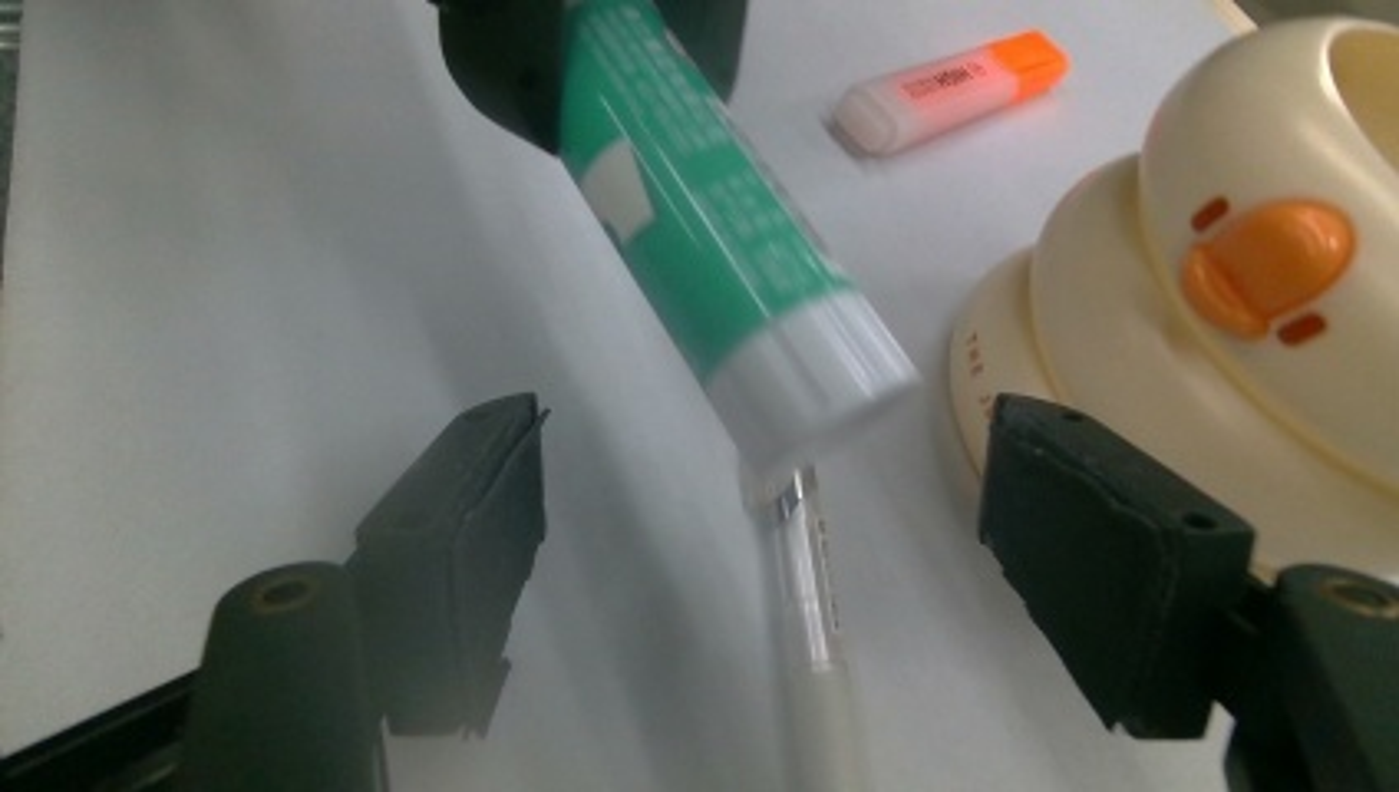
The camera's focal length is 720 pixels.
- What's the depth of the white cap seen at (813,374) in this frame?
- roughly 8.4 centimetres
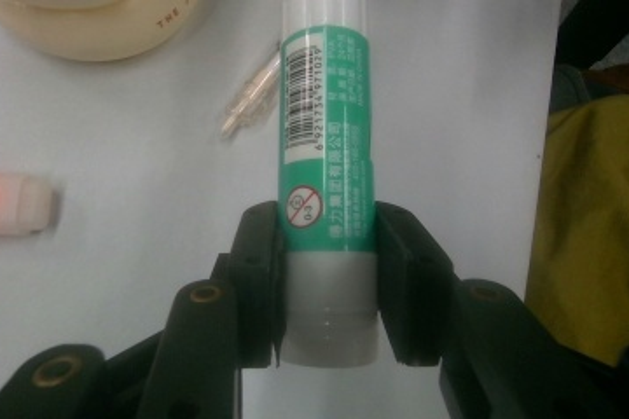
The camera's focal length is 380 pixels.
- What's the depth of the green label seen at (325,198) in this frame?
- roughly 7.6 centimetres
